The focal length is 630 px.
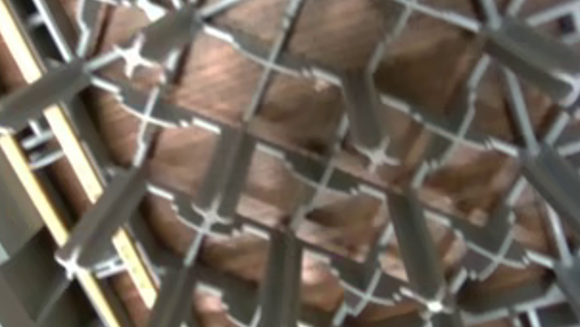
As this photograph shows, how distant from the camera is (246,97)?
0.879 feet

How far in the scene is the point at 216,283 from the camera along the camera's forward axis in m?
0.291

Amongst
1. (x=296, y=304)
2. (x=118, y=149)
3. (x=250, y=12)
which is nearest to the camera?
(x=296, y=304)

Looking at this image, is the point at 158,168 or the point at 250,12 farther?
the point at 158,168

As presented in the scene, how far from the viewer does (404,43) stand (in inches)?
10.11

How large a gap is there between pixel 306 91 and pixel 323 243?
7.1 centimetres

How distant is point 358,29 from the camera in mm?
256

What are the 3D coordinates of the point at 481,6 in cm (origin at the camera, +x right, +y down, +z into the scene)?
(6.8, -5.7, 24.5)

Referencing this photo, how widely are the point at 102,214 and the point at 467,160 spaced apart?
0.494 ft

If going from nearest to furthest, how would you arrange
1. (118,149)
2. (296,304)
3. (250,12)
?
(296,304), (250,12), (118,149)

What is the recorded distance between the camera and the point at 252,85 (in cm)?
26.6

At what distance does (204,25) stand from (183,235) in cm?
9.9

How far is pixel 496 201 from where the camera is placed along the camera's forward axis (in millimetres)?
278

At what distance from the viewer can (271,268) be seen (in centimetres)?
25.2

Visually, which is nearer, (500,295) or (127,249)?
(127,249)

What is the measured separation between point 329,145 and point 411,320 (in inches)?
3.54

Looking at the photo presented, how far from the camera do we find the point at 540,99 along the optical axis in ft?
0.847

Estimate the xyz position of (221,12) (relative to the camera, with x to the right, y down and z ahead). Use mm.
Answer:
(-28, -60, 251)

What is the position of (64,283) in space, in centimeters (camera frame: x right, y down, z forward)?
(-10.3, 5.5, 27.1)

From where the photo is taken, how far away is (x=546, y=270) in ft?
0.935

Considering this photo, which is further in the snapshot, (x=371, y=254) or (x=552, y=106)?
(x=371, y=254)

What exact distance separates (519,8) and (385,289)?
0.125 meters

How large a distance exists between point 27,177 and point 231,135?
9.5cm
